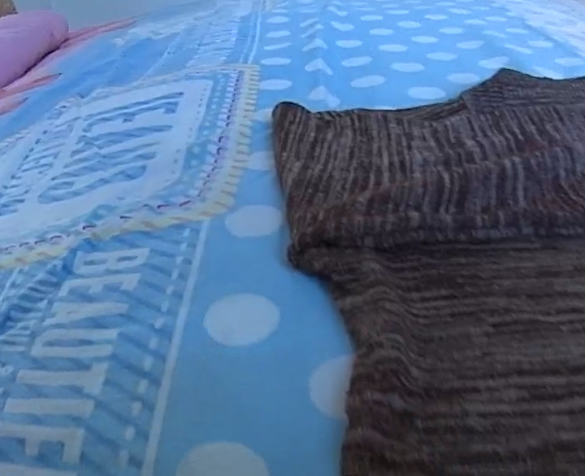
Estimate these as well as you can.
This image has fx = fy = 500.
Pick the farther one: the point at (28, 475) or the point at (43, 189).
It would be the point at (43, 189).
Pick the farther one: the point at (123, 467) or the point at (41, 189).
It would be the point at (41, 189).
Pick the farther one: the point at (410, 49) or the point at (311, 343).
It would be the point at (410, 49).
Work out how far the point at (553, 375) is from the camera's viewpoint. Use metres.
It's about 0.159 m away.
